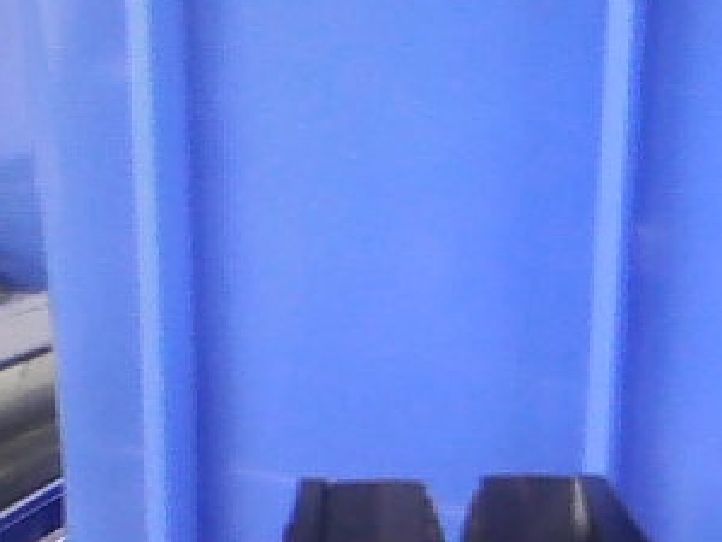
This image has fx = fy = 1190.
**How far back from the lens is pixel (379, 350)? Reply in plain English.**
Depth: 19.2 centimetres.

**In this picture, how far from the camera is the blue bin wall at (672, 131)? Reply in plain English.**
Looks like 16.6 centimetres.

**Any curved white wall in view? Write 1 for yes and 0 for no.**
0

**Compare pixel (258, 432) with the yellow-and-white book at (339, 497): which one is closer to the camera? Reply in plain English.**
I don't see a yellow-and-white book.

